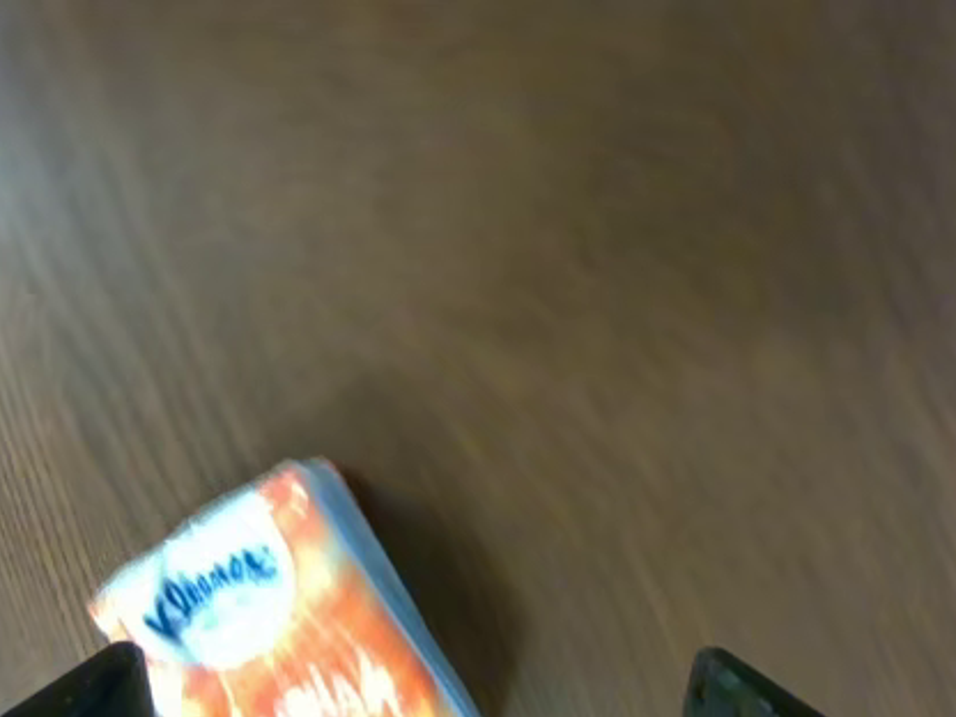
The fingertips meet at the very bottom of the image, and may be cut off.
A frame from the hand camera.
side shift to align with the orange pack (m) = left: 0.018
the orange pack forward distance from tips along the gripper's pointing direction (m) = 0.030
